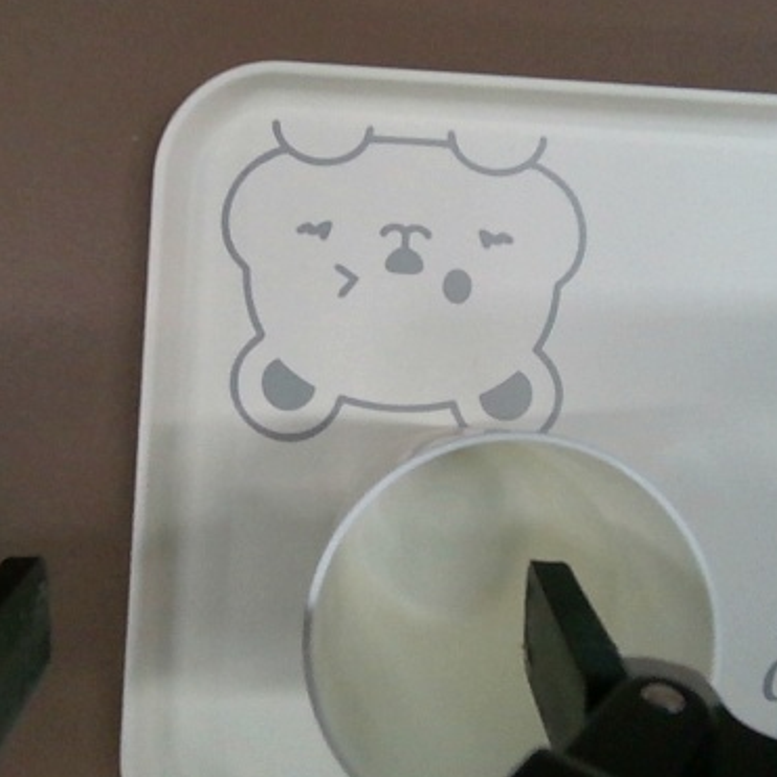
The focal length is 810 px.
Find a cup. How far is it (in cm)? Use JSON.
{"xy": [411, 623], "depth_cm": 22.5}
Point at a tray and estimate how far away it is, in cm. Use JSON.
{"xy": [729, 290], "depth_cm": 23.4}
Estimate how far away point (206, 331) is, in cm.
22.9
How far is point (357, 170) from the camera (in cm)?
23.2
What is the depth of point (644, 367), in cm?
23.3
